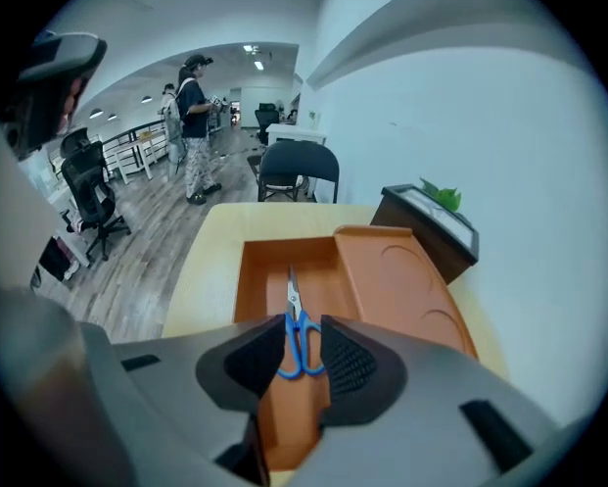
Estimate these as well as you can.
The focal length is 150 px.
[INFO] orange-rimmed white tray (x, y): Not in this picture.
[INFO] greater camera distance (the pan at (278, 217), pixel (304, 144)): Not in view.
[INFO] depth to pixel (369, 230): 20 centimeters.
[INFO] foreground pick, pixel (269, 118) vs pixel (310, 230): Pixel (310, 230).
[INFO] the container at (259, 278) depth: 21 centimeters.
